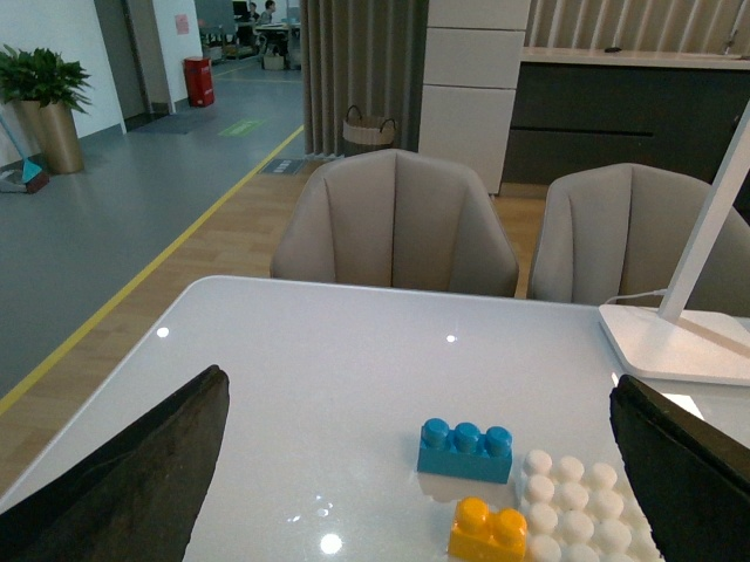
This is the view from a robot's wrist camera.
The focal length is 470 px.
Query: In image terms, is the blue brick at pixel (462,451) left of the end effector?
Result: no
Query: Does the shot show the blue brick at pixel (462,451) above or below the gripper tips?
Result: below
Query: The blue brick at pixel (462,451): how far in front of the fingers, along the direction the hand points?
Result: 250 millimeters
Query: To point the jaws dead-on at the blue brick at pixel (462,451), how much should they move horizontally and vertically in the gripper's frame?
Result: 81 millimeters to the right, 312 millimeters down
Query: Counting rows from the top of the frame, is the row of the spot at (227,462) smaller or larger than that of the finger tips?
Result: larger
